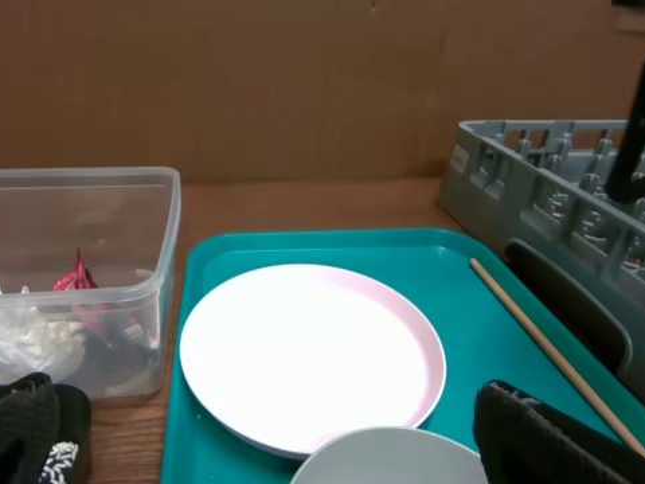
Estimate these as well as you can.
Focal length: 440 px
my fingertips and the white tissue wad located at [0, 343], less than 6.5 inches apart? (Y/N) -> N
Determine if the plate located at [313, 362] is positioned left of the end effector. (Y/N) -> N
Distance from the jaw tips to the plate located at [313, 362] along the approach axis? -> roughly 17.6 centimeters
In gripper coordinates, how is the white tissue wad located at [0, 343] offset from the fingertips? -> left by 15.0 centimeters, then down by 8.6 centimeters, then forward by 12.3 centimeters
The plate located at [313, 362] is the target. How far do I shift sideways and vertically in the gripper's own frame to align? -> right by 3.3 centimeters, then down by 14.4 centimeters
